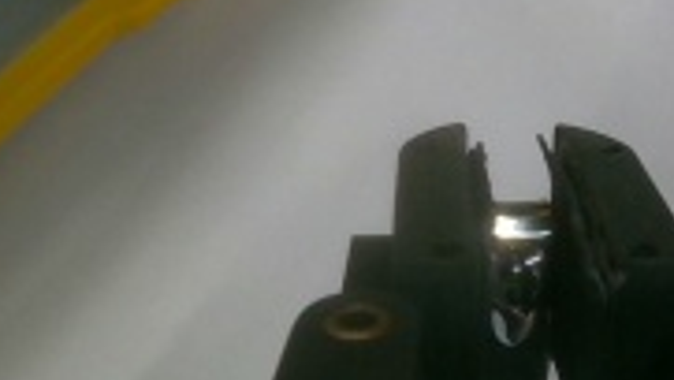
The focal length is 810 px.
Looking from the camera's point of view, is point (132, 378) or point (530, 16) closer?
point (132, 378)

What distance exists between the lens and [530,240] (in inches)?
3.56

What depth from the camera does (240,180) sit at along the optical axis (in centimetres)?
30.2

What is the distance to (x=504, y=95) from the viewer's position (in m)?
0.32

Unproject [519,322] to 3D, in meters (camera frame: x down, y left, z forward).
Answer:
(0.015, -0.021, 0.093)

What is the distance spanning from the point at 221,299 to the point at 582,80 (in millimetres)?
168

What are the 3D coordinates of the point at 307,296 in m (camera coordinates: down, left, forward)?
(0.038, 0.010, 0.294)

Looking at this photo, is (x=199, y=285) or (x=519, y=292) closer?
(x=519, y=292)

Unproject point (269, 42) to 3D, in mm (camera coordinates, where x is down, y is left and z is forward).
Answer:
(-57, 25, 317)

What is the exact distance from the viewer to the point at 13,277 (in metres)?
0.29

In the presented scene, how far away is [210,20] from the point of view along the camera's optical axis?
316 millimetres

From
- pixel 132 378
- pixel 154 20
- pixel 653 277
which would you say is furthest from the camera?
pixel 154 20

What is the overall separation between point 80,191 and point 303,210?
3.07 inches

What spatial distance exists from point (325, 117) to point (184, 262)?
74 millimetres

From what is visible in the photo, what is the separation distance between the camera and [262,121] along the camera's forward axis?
309 millimetres

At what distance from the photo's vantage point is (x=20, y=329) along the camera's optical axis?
0.28 meters

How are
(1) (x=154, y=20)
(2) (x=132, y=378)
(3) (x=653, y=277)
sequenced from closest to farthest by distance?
(3) (x=653, y=277) < (2) (x=132, y=378) < (1) (x=154, y=20)

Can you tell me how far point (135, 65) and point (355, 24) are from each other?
85 mm

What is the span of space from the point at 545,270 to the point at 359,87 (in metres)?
0.23

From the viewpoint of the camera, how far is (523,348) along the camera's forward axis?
0.09 m

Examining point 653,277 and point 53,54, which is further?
point 53,54

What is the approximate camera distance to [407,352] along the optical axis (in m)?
0.07

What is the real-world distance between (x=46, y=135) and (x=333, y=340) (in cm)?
25.2
